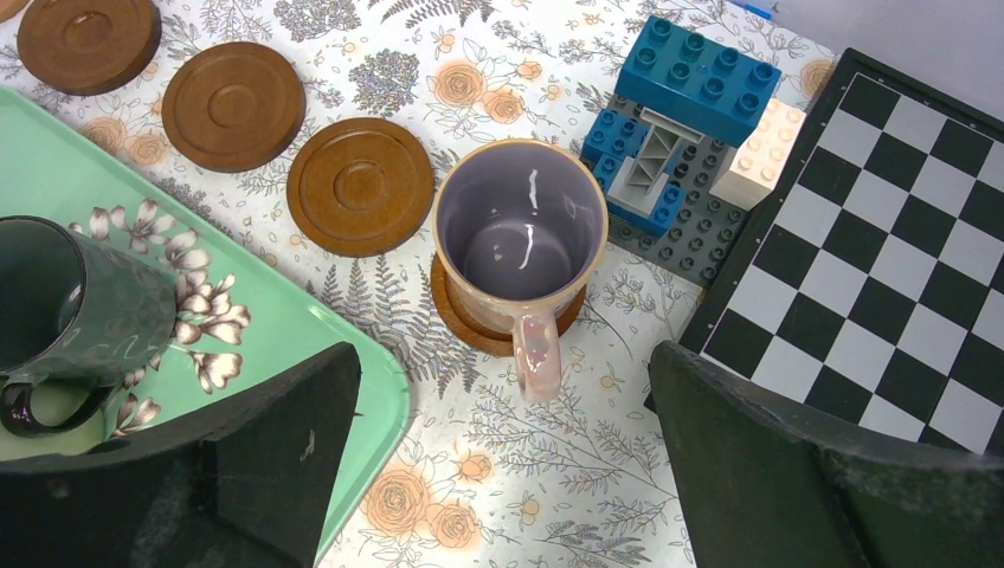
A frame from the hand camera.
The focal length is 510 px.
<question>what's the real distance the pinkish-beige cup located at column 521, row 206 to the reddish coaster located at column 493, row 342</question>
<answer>It comes to 9.3 cm.</answer>
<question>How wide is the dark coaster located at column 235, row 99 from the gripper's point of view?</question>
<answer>I'd estimate 10.7 cm.</answer>
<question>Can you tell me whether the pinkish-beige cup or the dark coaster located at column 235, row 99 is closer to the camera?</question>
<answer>It's the pinkish-beige cup.</answer>
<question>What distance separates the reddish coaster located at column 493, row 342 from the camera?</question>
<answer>Roughly 35.0 cm from the viewpoint.</answer>
